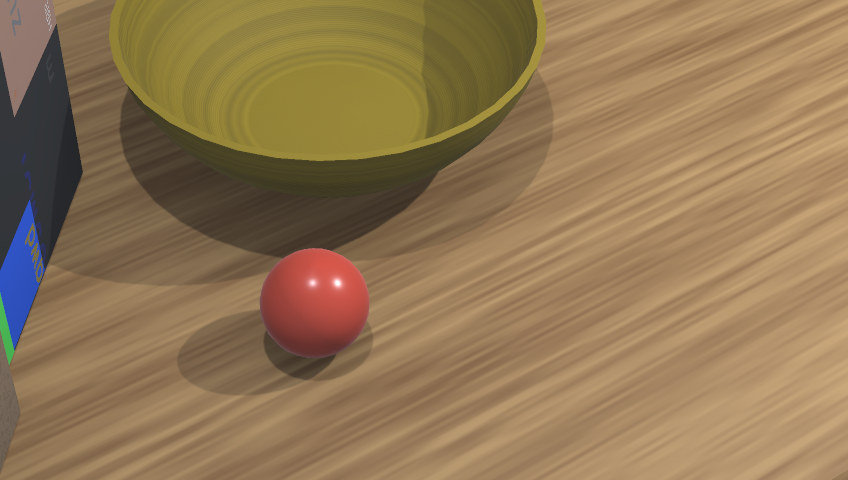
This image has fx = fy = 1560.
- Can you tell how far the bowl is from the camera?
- 58.4 centimeters
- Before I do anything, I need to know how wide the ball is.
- 3.3 centimeters
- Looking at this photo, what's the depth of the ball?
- 46.7 centimeters
